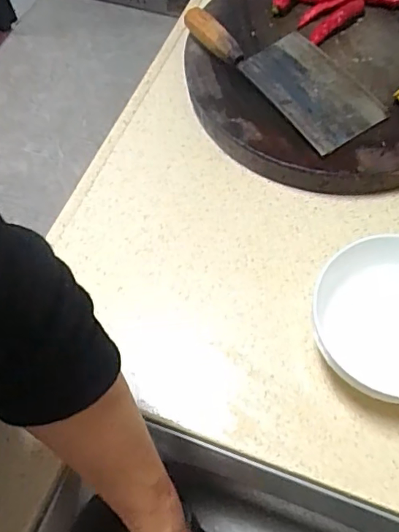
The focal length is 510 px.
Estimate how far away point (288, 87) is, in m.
0.578
